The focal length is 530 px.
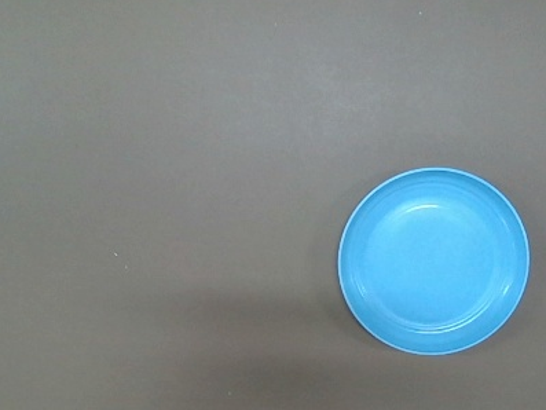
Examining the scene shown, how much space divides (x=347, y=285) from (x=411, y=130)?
17.7cm

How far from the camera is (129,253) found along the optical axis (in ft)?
1.964

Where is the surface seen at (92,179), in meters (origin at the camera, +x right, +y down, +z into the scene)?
(-0.196, -0.027, 0.600)

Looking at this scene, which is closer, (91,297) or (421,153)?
(421,153)

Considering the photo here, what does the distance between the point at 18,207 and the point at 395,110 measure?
1.396 ft

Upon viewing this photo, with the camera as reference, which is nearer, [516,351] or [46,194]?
[516,351]

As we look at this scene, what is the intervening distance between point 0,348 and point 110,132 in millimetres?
280

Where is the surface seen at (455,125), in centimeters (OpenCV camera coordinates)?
(19.2, -8.3, 55.5)

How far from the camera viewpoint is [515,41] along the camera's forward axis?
546mm

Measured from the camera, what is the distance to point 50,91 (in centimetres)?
60.2

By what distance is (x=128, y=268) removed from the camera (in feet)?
1.967

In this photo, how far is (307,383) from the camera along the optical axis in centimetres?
58.0

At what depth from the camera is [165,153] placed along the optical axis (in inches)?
23.23

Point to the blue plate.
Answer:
(433, 262)

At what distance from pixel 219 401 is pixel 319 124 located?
0.326 m

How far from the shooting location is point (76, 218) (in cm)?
60.4

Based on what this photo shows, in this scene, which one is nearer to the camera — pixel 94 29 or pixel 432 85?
pixel 432 85

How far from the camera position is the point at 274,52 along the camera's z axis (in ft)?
1.881
